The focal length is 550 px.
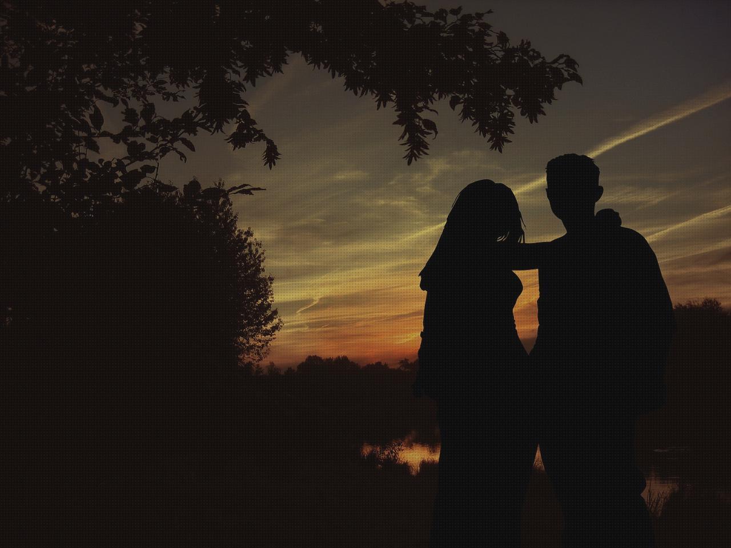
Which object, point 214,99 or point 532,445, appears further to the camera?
point 214,99

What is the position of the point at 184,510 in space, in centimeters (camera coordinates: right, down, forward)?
(-299, 391, 916)

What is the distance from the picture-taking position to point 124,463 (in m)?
6.24

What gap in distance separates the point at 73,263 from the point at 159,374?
4.19 ft

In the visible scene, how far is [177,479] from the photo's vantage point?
10.6 meters

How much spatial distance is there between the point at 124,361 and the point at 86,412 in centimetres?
55

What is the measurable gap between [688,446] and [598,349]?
97.2 ft

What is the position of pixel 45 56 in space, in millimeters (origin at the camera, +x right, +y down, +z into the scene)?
(-2537, -1726, 4398)

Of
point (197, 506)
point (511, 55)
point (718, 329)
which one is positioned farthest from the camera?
point (718, 329)

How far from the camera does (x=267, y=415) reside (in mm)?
17328

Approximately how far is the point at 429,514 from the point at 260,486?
3557 mm

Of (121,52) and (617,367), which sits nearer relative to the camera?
(617,367)

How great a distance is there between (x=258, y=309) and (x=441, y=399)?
101 ft

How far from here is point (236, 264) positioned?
96.1 feet

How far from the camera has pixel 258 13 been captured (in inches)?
166

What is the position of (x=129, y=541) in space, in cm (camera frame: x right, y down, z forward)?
(-326, 369, 764)

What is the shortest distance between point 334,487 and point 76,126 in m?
10.4

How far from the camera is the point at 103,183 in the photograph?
446cm

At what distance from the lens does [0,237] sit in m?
4.06

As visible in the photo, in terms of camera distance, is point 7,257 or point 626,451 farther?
point 7,257

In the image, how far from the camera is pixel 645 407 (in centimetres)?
334

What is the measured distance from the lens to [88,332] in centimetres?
418

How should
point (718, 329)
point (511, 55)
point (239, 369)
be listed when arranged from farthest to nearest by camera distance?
1. point (718, 329)
2. point (239, 369)
3. point (511, 55)
